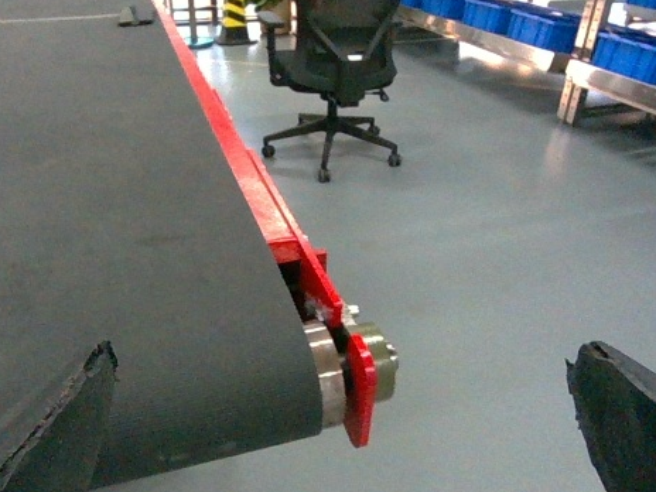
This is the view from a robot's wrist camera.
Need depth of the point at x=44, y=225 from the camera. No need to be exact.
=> about 55 cm
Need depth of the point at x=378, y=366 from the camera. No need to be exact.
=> about 45 cm
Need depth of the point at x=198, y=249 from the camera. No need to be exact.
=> about 53 cm
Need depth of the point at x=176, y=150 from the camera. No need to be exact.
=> about 73 cm
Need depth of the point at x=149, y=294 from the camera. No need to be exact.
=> about 47 cm
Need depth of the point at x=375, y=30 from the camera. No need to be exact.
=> about 230 cm
